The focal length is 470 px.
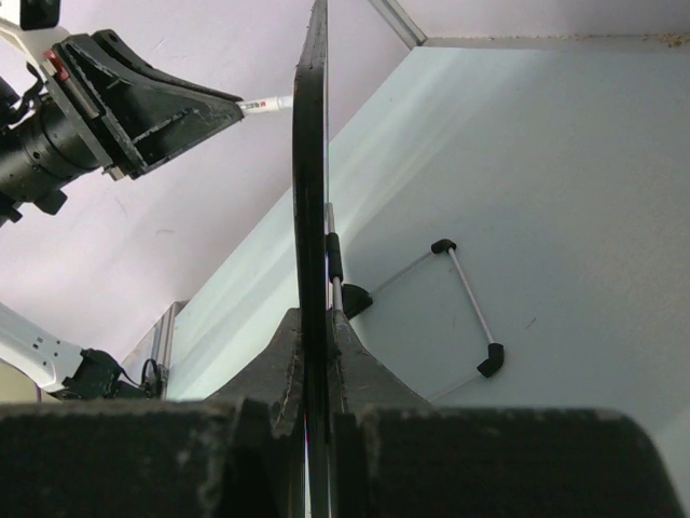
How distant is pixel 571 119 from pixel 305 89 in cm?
41.7

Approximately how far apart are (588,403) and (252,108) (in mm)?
290

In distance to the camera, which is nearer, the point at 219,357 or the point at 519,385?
the point at 519,385

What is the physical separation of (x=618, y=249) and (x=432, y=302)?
15.1cm

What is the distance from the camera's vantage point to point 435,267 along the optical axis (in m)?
0.44

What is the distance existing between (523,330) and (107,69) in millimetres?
340

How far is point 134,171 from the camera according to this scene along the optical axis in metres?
0.34

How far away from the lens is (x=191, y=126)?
1.101 feet

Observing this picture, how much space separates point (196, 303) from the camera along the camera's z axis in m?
0.92

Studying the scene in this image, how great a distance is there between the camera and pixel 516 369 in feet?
1.04

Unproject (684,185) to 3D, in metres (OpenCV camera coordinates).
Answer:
(0.220, -0.048, 0.311)

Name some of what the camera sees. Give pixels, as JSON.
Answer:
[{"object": "wire stand", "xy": [473, 299]}]

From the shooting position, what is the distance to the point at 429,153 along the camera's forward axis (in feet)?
1.90

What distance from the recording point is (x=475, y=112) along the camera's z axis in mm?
559

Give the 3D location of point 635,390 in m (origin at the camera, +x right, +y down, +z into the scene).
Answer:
(0.157, 0.071, 0.258)

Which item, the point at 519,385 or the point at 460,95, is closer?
the point at 519,385

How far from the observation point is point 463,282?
1.318 ft

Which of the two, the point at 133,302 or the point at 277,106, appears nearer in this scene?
the point at 277,106
